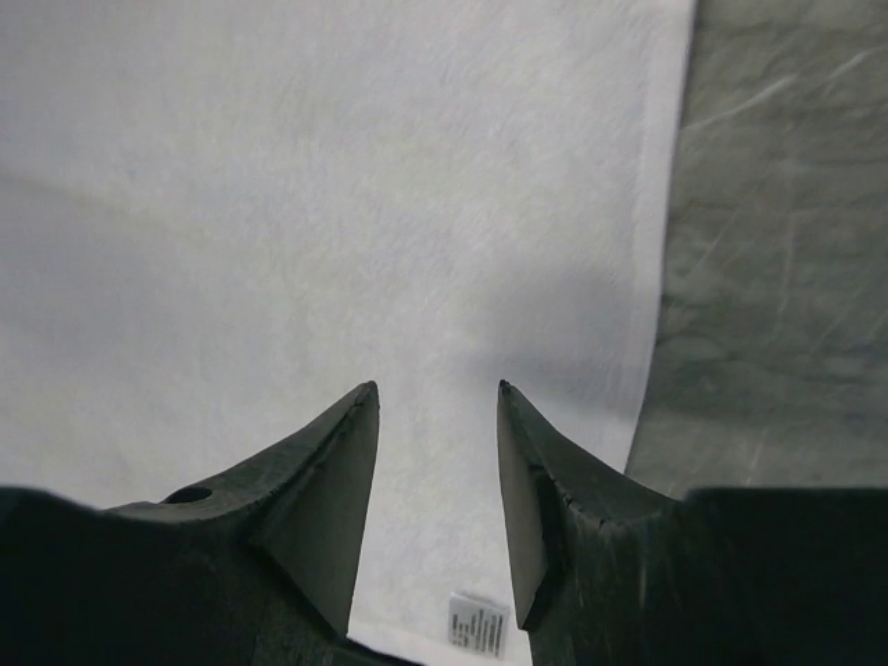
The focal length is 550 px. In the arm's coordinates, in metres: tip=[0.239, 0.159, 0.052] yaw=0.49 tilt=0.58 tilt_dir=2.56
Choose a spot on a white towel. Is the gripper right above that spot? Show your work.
White towel: pixel (272, 204)
Spot straight below the gripper: (477, 343)
Offset right in the image ≈ -0.072 m
Offset up in the image ≈ 0.044 m
Image right, in the arm's axes = (cos(yaw), sin(yaw)) = (cos(0.49), sin(0.49)) = (0.882, 0.471)
Image up, in the arm's axes = (-sin(yaw), cos(yaw)) = (-0.471, 0.882)
Move = offset right · image right + offset up · image up = -0.072 · (0.882, 0.471) + 0.044 · (-0.471, 0.882) = (-0.084, 0.005) m
New position = tip + move = (0.239, 0.159) + (-0.084, 0.005) = (0.155, 0.164) m
Distance to move = √((-0.084)² + 0.005²) = 0.084 m
Lined up (within 0.02 m)? 0.084 ≥ 0.02, so no
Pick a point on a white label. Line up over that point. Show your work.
White label: pixel (476, 627)
Spot straight below the gripper: (477, 343)
Offset right in the image ≈ -0.001 m
Offset up in the image ≈ -0.138 m
Image right, in the arm's axes = (cos(yaw), sin(yaw)) = (cos(0.49), sin(0.49)) = (0.882, 0.471)
Image up, in the arm's axes = (-sin(yaw), cos(yaw)) = (-0.471, 0.882)
Move = offset right · image right + offset up · image up = -0.001 · (0.882, 0.471) + (-0.138) · (-0.471, 0.882) = (0.064, -0.122) m
New position = tip + move = (0.239, 0.159) + (0.064, -0.122) = (0.303, 0.037) m
Distance to move = √(0.064² + (-0.122)²) = 0.138 m
Lined up to begin with (within 0.02 m)? 0.138 ≥ 0.02, so no
